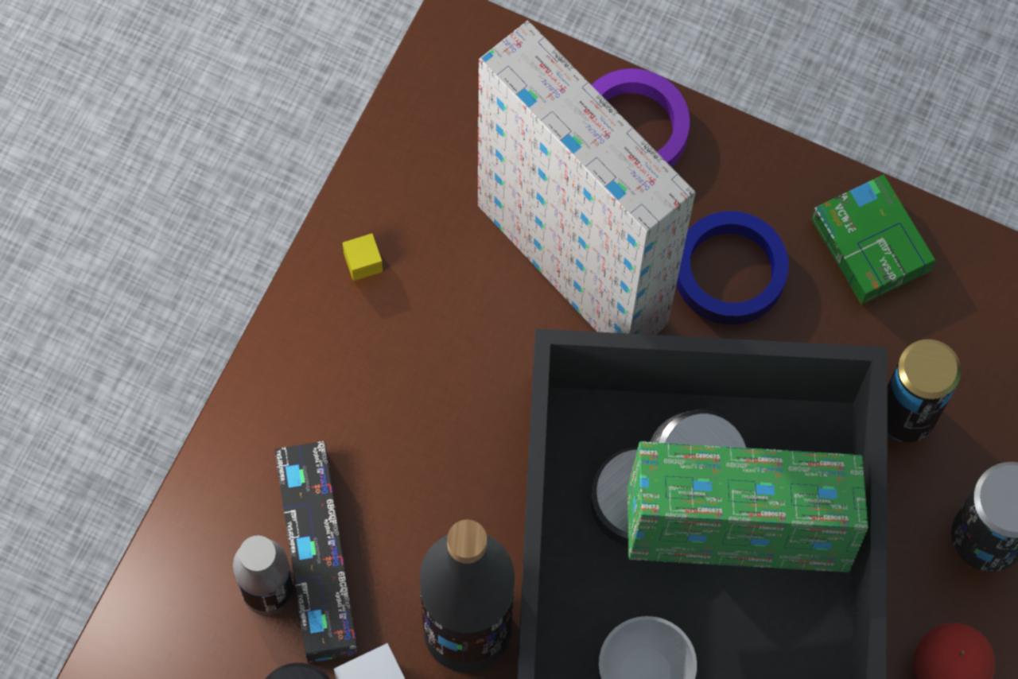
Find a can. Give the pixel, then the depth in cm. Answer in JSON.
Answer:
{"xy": [920, 389], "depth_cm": 226.2}

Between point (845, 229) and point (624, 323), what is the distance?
0.239 meters

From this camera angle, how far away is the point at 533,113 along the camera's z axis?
214.6 centimetres

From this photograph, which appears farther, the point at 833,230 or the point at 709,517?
the point at 833,230

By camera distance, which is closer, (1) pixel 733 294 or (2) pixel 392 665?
(2) pixel 392 665

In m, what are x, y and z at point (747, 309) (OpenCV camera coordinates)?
(0.213, -0.027, 2.401)

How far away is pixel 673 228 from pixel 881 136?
120.6 centimetres

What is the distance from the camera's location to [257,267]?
324.6 cm

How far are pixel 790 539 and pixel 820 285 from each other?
12.20 inches

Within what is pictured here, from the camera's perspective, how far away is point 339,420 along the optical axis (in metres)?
2.387

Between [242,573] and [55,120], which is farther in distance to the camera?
[55,120]

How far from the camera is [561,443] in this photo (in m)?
2.380

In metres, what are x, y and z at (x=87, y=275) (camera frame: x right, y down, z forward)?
(-0.507, -0.077, 3.239)

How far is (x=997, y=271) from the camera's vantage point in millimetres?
2443

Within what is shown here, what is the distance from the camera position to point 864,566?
2267mm

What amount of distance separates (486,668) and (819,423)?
1.212 ft

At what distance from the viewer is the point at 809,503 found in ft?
7.245

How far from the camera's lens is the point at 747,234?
2.444 metres
